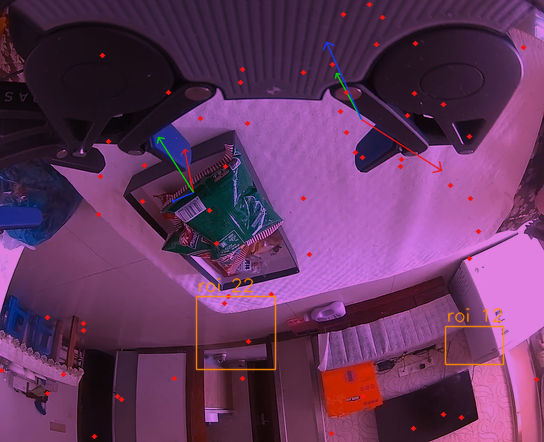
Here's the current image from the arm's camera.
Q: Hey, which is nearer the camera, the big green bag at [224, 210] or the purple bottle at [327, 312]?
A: big green bag
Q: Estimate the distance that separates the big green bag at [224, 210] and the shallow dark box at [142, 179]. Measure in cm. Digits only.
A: 12.9
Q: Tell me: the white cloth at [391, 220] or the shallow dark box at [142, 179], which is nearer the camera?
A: shallow dark box
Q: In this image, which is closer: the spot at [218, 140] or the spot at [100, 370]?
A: spot at [218, 140]
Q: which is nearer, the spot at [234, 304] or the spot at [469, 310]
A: spot at [234, 304]
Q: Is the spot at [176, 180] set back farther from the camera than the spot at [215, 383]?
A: no
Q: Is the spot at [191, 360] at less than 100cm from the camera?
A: no
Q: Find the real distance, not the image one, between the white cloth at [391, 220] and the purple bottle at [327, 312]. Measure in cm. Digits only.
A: 150.2
